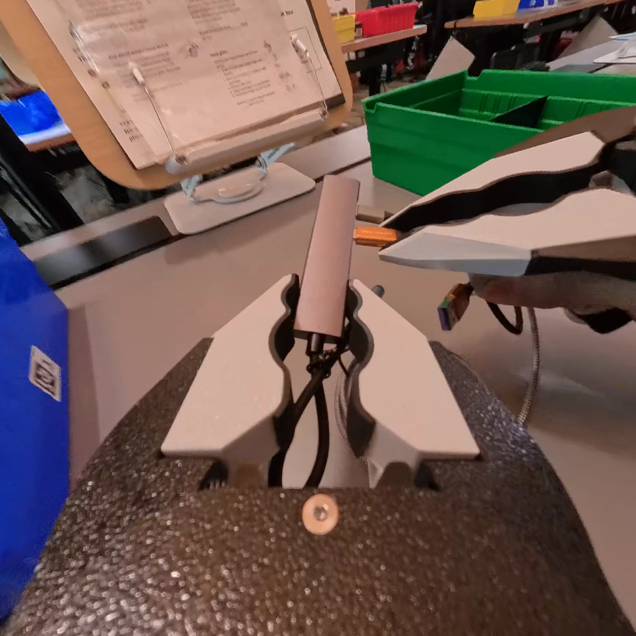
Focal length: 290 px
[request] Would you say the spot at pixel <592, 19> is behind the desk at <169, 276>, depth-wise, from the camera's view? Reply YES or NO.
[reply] YES
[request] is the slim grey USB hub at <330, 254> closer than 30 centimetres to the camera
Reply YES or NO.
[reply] YES
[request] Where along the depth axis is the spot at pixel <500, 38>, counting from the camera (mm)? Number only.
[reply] 2496
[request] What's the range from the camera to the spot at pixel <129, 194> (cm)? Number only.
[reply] 223.7
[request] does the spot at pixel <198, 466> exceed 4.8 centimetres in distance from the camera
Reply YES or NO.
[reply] YES
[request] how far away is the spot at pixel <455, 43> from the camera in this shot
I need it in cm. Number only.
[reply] 256.3
